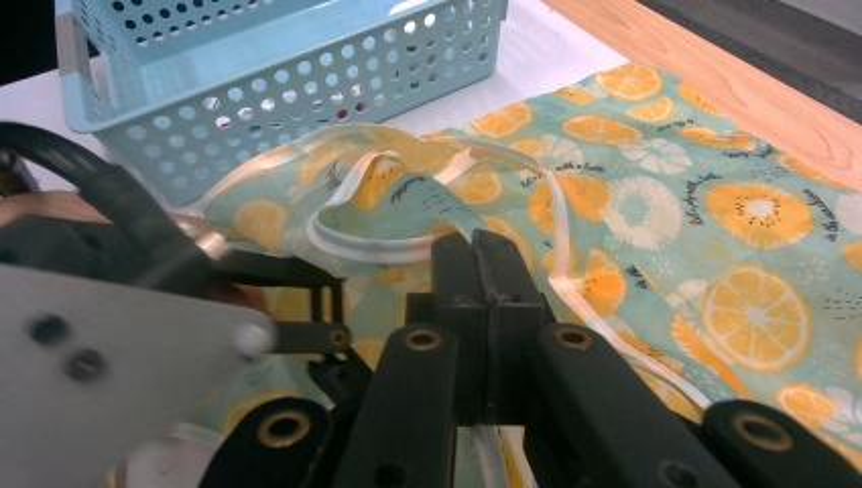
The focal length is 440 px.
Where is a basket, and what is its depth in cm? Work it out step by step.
Pixel: (305, 100)
Opposite edges: (64, 103), (425, 103)
Span in the image = 425 − 64 = 361 px
True span ≈ 22.9 cm
Distance = focal length × true span / span in the image = 440 × 22.9 / 361 = 27.9 cm
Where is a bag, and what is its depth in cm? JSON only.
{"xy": [751, 204], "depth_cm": 24.0}
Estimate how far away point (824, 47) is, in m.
1.279
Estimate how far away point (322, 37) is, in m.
0.409
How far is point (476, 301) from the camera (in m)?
0.084
